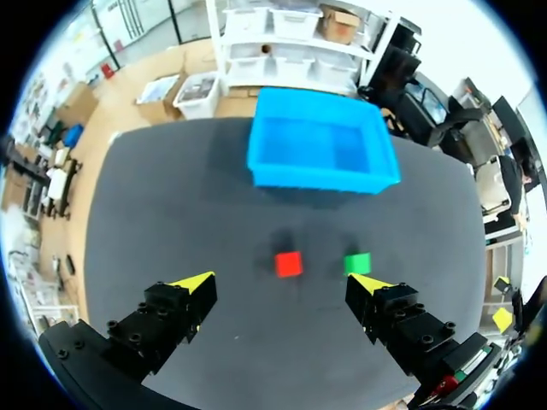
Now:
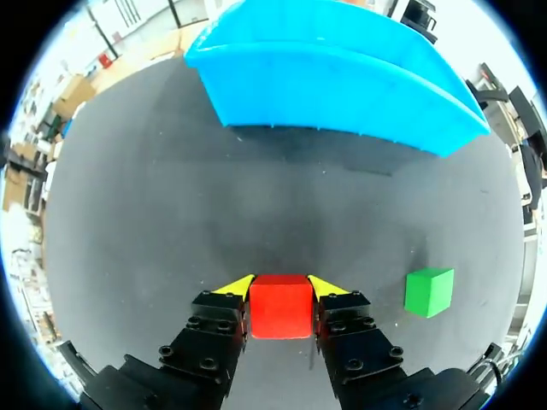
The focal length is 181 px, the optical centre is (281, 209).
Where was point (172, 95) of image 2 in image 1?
[219, 157]
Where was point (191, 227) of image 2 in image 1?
[244, 234]
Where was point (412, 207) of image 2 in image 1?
[348, 224]
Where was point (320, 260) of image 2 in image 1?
[300, 247]
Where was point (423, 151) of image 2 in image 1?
[360, 193]
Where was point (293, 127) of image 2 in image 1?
[289, 187]
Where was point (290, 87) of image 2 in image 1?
[288, 176]
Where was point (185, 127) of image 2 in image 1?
[234, 183]
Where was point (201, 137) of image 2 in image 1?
[244, 190]
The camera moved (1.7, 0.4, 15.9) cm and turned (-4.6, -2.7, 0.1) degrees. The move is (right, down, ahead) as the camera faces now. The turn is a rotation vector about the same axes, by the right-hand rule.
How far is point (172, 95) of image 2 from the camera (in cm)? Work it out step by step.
In image 1: (219, 157)
Lens distortion: too large to triangulate
Estimated depth: about 13.3 cm
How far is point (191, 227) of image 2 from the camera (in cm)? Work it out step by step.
In image 1: (244, 234)
Lens distortion: too large to triangulate
Estimated depth: about 10.9 cm
